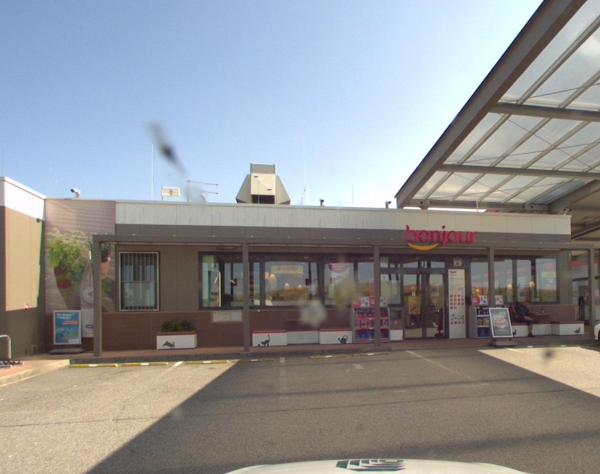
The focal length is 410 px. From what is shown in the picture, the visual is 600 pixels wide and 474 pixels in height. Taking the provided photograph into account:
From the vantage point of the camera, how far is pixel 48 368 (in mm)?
9674

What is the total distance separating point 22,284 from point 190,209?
15.2 feet

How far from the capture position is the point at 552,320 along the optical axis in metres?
13.4

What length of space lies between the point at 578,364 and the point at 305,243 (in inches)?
295

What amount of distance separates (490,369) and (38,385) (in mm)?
8749

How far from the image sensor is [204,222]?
13.4 m

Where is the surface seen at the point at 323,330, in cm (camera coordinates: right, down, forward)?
(76, 284, 1253)

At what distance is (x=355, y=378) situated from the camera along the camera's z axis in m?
7.53

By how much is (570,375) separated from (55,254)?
44.4ft

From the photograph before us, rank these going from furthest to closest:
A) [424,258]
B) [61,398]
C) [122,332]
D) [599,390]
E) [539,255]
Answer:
[424,258]
[539,255]
[122,332]
[61,398]
[599,390]

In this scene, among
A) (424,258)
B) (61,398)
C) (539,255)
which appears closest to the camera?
(61,398)

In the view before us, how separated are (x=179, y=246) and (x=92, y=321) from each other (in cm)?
322

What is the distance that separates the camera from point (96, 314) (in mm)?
11178

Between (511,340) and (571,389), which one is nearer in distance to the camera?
(571,389)

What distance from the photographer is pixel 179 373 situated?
8914mm

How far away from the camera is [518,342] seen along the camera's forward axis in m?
11.6

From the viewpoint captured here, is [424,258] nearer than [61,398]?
No

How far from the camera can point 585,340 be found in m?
11.7

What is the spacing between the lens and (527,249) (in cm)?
1388

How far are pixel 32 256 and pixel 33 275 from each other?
51 cm

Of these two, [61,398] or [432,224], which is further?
[432,224]

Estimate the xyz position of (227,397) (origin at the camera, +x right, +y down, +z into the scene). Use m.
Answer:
(-1.13, 2.53, 6.51)

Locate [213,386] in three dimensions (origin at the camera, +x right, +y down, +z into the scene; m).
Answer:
(-1.51, 2.66, 7.42)
